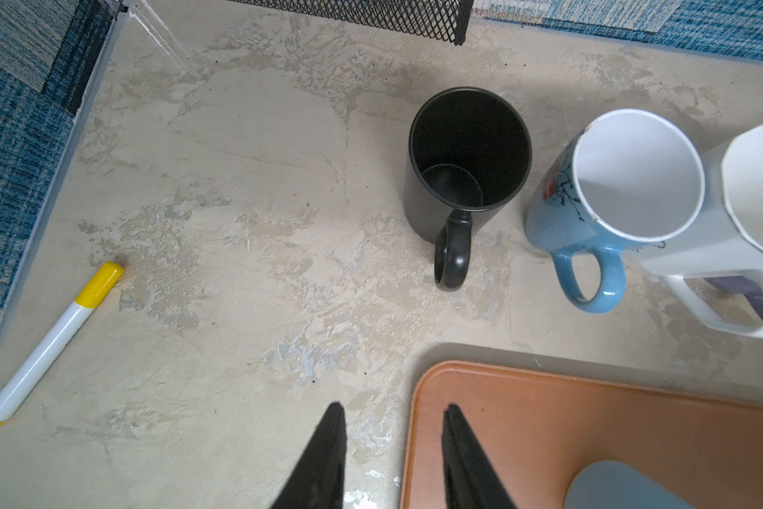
Mirror the photo across its vertical centre line. From the black mug seen at x=468, y=167, which way is the yellow-capped marker seen at x=65, y=331 now, left or right?
Answer:
Right.
When swapping the black mug seen at x=468, y=167 and the yellow-capped marker seen at x=65, y=331, which object travels toward the right of the frame: the black mug seen at x=468, y=167 or the yellow-capped marker seen at x=65, y=331?
Answer:
The yellow-capped marker.
